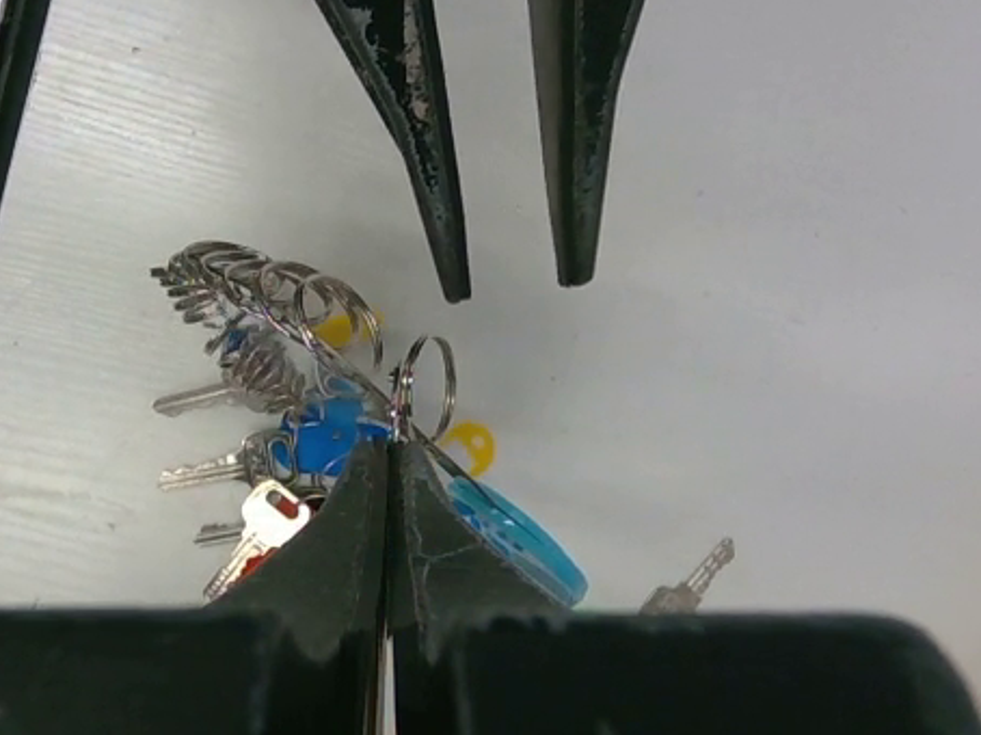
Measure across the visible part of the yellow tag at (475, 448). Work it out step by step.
True span ≈ 2.2 cm
Opposite edges: (453, 426), (491, 464)
Apparent span = √((491 - 453)² + (464 - 426)²) = 54 px
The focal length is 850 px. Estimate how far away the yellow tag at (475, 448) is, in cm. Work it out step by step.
Distance from the camera = focal length · true span / apparent span = 850 · 2.2 / 54 = 34.6 cm
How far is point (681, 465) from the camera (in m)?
0.355
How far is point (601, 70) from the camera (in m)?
0.126
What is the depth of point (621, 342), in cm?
34.9
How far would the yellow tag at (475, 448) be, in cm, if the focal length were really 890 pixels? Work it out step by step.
Distance from the camera = focal length · true span / apparent span = 890 · 2.2 / 54 = 36.3 cm
